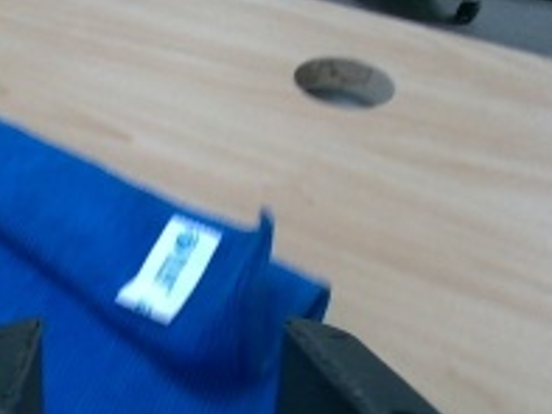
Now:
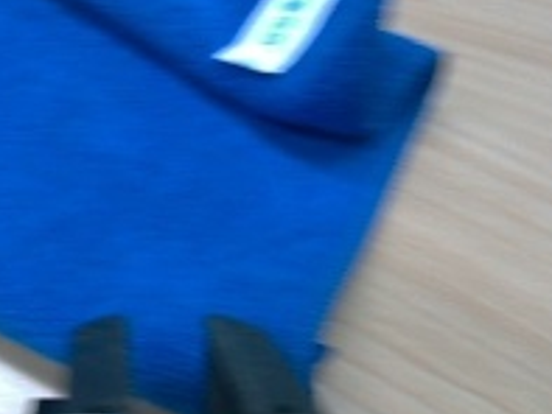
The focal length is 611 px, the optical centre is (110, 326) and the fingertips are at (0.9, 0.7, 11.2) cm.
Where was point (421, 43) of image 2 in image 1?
[306, 276]
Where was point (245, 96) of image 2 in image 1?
[143, 333]
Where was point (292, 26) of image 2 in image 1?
[180, 267]
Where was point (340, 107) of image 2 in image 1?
[234, 349]
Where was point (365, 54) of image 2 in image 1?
[256, 293]
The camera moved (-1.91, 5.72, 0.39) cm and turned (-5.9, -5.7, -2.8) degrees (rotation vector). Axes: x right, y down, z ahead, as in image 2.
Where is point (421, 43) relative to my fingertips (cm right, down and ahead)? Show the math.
In image 1: (306, 276)
Lens distortion: small
Without the rotation = (306, 276) rotated by (5.9, 5.7, 2.8) degrees = (383, 220)
Parallax in y = 220 − 43 = 177 px
Pixels from centre = 220 − 326 = -106 px
Depth = (focal length × move down − pixels from centre × move ahead) / parallax = (611 × 5.72 − (-106) × 0.39) / 177 = (3494.92 − (-41.34)) / 177 = 3536.26 / 177 = 20.0 cm
Right of the camera = (x − centre x) × depth / focal length = (421 − 110) × 20.0 / 611 = 10.2 cm
Down from the camera = (y − centre y) × depth / focal length = (43 − 326) × 20.0 / 611 = -9.3 cm
From the fingertips = (right, down, depth) − fingertips = (10.2, -9.3, 20.0) − (0.9, 0.7, 11.2) = (9.3, -10.0, 8.8) cm
Is that point where the fingertips would close? no
